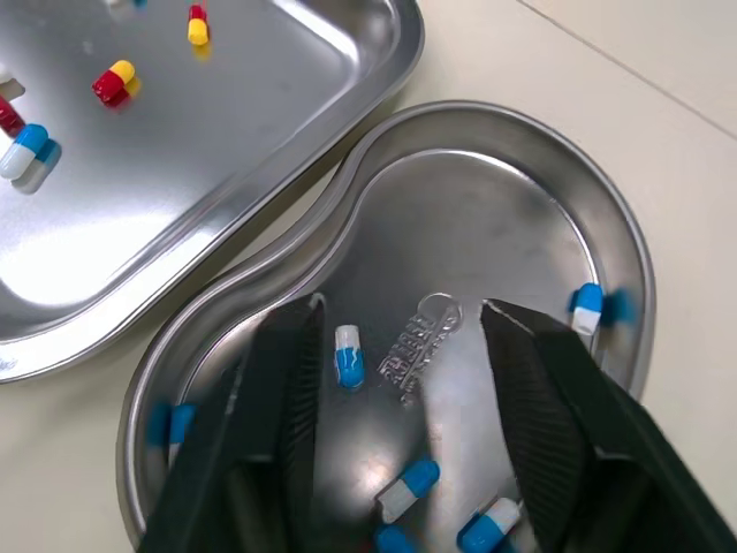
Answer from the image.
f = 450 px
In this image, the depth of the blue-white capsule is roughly 14.3 cm.
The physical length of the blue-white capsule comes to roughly 2.1 cm.
